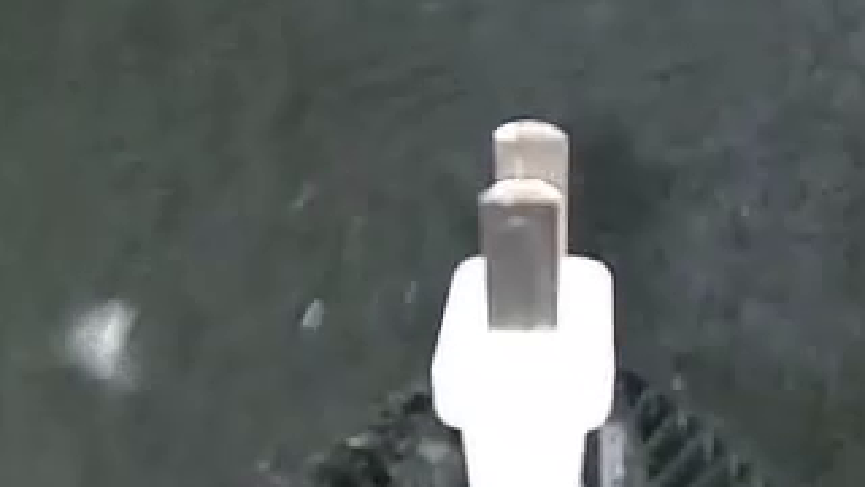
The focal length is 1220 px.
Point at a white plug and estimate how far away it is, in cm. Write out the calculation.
Position in the image: (523, 369)
Opposite edges: (433, 396), (612, 396)
Size in the image = 612 − 433 = 179 px
True size ≈ 1.6 cm
Distance from the camera = focal length × true size / size in the image = 1220 × 1.6 / 179 = 10.9 cm
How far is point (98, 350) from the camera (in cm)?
12.3
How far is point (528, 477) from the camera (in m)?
0.112
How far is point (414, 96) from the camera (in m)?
0.118
